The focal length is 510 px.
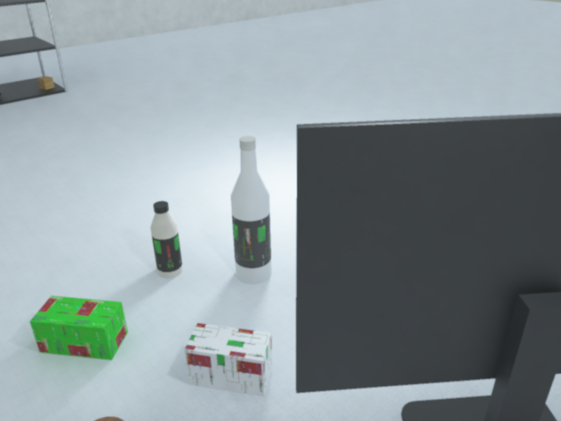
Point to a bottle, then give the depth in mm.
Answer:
[251,219], 965 mm

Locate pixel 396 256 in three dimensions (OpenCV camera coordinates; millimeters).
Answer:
(119, 47, 529)

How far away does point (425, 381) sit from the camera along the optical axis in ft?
2.054

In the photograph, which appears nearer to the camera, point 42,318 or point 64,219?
point 42,318

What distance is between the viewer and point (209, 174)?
149.6 centimetres

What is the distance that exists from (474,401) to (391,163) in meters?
0.482

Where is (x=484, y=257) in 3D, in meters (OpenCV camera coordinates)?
(0.215, 0.049, 0.540)

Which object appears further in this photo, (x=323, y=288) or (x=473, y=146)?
(x=323, y=288)

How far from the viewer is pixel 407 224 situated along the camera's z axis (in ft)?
1.677

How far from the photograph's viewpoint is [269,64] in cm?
262.1

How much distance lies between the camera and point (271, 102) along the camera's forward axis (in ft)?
6.807

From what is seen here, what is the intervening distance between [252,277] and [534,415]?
0.556 meters

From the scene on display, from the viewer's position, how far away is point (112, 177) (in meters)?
1.487

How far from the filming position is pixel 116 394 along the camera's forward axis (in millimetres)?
801

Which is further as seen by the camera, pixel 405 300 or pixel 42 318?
pixel 42 318

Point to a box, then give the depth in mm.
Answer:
(79, 327), 835 mm

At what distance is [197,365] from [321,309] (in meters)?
0.320

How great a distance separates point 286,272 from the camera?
1.074 m

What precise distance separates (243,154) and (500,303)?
1.687ft
